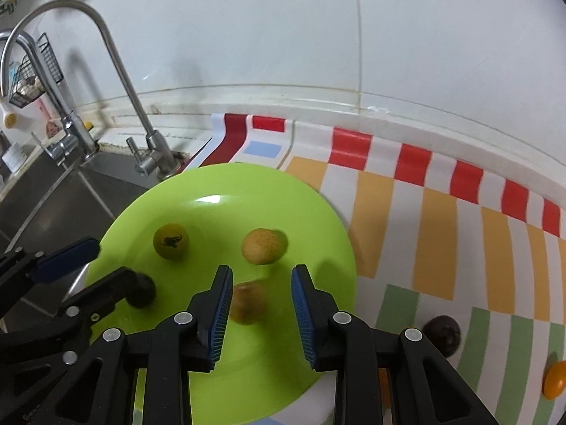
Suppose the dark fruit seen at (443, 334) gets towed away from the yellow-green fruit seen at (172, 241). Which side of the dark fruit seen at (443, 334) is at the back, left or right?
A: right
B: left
B
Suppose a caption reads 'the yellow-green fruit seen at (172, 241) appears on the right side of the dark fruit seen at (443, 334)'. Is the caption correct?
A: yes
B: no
B
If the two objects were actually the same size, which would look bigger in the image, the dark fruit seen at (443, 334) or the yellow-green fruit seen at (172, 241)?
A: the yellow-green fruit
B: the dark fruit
B
